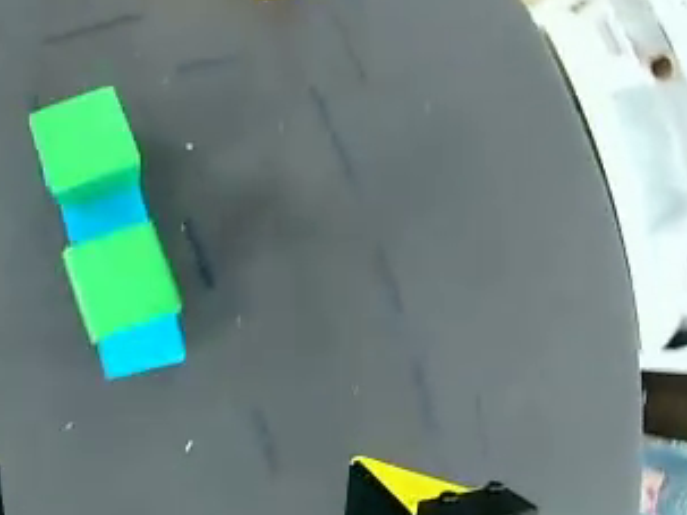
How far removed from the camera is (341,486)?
0.212m

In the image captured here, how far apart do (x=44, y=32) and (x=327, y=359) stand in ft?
0.683

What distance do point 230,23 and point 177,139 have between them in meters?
0.071

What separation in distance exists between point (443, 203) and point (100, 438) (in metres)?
0.202

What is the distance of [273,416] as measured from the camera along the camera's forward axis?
0.203 meters

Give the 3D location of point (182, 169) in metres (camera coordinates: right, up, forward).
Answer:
(-0.069, 0.040, 0.200)

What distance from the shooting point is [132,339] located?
0.508 feet

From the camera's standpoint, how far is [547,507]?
0.268 meters

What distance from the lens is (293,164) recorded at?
22.0 centimetres

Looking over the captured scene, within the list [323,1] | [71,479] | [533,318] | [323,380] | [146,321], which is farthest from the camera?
[533,318]

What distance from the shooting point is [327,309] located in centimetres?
21.8

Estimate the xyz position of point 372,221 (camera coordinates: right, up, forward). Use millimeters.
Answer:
(15, 17, 233)

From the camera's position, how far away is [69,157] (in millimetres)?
128

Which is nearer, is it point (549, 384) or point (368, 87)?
point (368, 87)

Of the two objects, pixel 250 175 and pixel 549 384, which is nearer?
pixel 250 175

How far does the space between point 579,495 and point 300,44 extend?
1.099ft

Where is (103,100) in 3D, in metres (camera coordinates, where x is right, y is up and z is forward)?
(-0.073, 0.052, 0.134)

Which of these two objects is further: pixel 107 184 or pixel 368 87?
pixel 368 87

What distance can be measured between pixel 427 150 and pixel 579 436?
0.688 feet

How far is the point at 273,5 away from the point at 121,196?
0.467 ft

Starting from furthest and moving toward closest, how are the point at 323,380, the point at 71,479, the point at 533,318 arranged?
the point at 533,318 → the point at 323,380 → the point at 71,479

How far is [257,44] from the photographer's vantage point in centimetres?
22.2

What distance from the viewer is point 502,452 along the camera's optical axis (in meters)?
0.253
